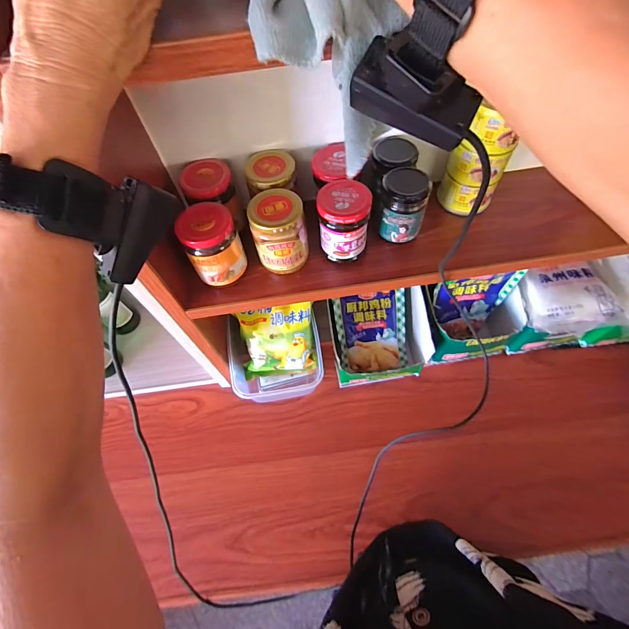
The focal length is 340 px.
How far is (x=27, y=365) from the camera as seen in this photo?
0.167 m

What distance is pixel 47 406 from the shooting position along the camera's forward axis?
175 mm

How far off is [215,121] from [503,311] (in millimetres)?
570

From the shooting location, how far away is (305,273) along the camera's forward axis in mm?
474

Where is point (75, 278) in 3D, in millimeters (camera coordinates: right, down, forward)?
(-130, -20, 183)

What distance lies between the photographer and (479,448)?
0.616 metres

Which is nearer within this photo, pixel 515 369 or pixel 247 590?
pixel 247 590

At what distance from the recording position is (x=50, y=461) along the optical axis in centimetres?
17.4

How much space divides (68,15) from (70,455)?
0.718ft

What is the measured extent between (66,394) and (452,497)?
23.92 inches

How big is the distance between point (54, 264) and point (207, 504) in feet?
1.760

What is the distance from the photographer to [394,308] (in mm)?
640

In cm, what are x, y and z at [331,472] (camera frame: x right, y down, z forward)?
(3.0, 28.5, 60.0)

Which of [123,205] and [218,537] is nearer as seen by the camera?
[123,205]

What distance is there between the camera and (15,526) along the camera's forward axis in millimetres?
159

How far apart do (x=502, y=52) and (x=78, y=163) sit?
0.671ft

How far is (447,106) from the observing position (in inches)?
7.32

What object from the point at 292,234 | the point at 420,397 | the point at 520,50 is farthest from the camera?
the point at 420,397

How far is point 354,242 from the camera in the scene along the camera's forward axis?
0.425 metres

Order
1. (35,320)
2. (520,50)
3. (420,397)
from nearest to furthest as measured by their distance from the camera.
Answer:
(520,50) → (35,320) → (420,397)

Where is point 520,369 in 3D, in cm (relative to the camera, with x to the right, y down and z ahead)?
(41.8, 11.2, 68.3)

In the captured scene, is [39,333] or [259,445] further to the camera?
[259,445]

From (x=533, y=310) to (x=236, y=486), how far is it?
1.950ft
